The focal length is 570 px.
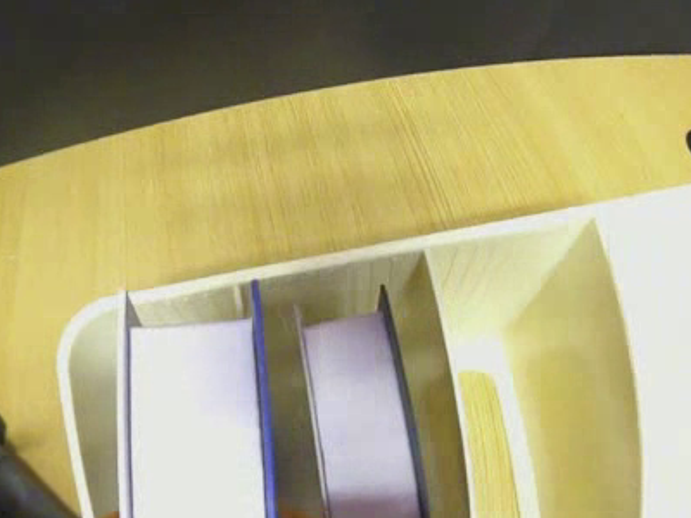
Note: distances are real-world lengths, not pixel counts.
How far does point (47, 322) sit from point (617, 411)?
16.95 inches

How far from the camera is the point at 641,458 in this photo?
0.209m

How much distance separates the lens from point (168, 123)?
514 mm

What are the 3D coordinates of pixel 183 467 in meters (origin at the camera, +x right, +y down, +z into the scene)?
(-0.034, 0.054, 0.114)

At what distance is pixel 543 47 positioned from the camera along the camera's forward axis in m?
0.497

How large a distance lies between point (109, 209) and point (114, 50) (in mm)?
167

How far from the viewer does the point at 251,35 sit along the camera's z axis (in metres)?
0.418

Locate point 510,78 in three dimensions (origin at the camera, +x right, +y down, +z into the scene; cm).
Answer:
(17.3, -19.8, 51.2)

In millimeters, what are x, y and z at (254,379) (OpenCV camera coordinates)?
(-21, 33, 130)

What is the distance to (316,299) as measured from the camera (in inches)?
9.74

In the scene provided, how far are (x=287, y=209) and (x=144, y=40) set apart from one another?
0.196 meters

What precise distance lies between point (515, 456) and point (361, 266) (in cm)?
21.3

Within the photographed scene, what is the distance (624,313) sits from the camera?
0.230 m

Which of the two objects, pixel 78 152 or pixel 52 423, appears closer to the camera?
pixel 52 423

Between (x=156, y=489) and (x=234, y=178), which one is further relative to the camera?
(x=234, y=178)

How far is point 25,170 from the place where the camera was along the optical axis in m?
0.504

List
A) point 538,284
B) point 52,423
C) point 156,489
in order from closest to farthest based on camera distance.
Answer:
1. point 156,489
2. point 538,284
3. point 52,423

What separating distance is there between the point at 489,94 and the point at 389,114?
0.104 meters

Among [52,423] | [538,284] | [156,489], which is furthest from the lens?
[52,423]

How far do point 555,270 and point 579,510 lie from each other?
15.7 cm

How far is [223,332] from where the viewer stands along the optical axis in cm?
13.5

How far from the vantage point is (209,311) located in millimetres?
244

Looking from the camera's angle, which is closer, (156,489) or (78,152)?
(156,489)
